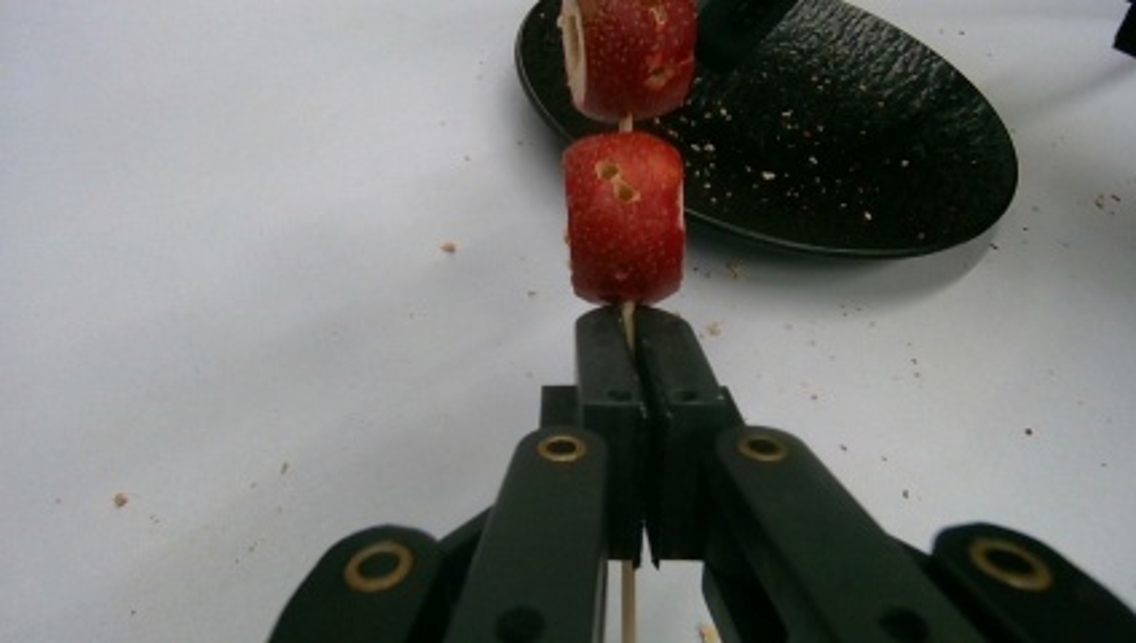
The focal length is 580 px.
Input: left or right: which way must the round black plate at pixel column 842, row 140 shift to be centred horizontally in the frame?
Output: left
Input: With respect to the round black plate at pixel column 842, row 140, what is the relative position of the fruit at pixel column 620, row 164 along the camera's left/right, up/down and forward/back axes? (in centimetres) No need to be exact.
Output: 11 to the left, 5 down, 16 back
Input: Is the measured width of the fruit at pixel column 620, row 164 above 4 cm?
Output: no
